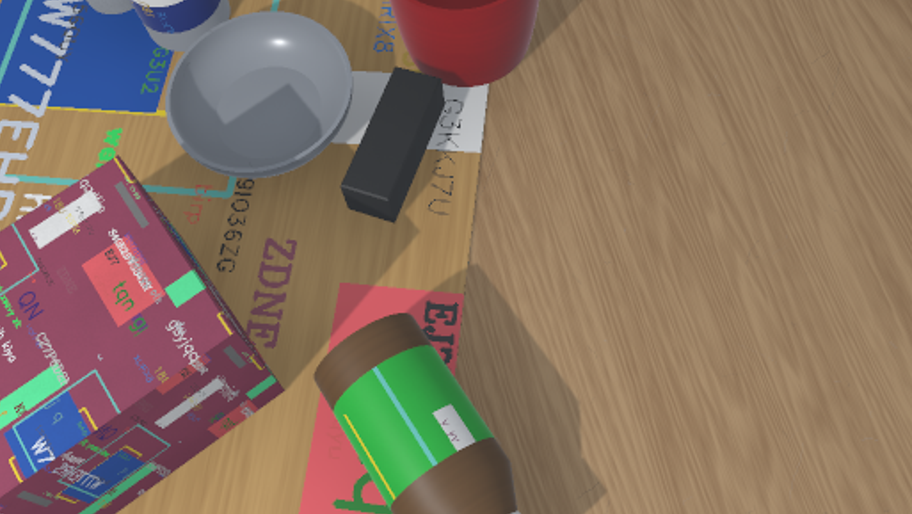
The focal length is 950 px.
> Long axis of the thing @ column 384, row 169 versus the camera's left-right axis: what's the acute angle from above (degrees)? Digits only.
70
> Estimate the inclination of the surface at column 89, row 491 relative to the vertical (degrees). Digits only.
0
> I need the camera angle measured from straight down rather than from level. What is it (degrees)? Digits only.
23
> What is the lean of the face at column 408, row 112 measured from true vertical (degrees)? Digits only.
90
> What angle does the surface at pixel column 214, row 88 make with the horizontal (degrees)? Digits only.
30
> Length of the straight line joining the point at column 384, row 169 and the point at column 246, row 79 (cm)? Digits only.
10
